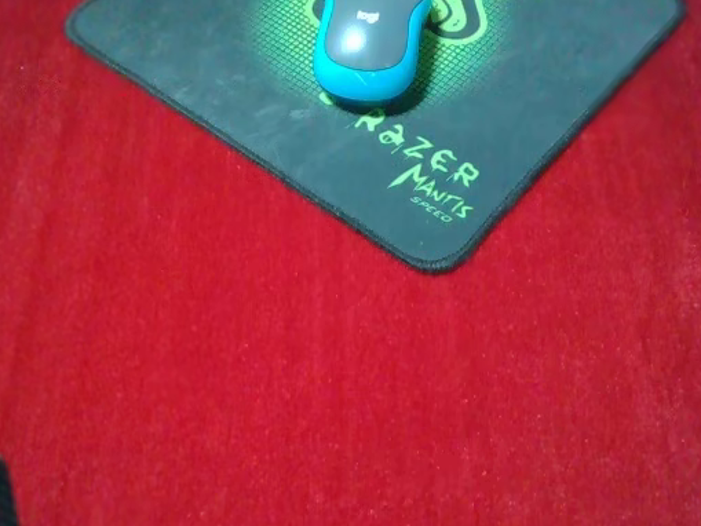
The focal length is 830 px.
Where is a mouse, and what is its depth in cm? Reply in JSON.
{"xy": [369, 40], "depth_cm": 42.5}
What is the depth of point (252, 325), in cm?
38.5
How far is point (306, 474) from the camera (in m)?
0.350
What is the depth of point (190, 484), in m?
0.349
